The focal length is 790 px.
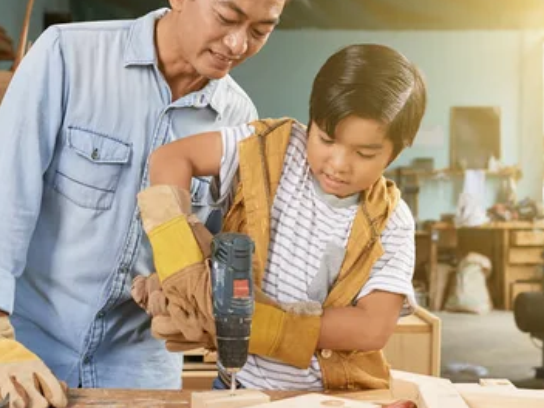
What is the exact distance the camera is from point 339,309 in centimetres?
157

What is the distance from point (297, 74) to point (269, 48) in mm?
499

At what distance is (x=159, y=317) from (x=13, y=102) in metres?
0.61

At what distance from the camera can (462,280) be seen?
29.9 feet

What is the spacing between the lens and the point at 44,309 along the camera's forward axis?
6.16ft

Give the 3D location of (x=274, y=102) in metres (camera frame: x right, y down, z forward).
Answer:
(0.03, -1.32, 10.43)

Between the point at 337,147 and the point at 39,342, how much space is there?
34.3 inches

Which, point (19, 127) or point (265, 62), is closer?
point (19, 127)

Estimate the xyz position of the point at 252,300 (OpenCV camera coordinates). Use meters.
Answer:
(-0.03, 0.17, 1.39)

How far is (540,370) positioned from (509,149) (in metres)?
5.74

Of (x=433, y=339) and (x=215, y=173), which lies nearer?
(x=215, y=173)

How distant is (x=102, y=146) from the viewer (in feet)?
6.09

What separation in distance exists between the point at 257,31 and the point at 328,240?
0.49 meters

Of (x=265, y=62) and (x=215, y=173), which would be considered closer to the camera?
(x=215, y=173)

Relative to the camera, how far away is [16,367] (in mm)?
1388

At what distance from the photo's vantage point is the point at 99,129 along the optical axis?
73.2 inches

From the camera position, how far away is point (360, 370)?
1.64 m

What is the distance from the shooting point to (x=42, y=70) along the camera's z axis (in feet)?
5.82

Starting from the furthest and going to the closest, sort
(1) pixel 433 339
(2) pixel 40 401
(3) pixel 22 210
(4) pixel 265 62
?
(4) pixel 265 62 → (1) pixel 433 339 → (3) pixel 22 210 → (2) pixel 40 401

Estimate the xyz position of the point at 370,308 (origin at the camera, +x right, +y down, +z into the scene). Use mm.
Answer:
(198, 211, 1600)

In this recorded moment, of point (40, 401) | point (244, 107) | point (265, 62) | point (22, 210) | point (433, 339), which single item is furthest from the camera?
point (265, 62)

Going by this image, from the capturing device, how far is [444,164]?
34.2 ft

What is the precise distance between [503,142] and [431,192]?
3.84 ft
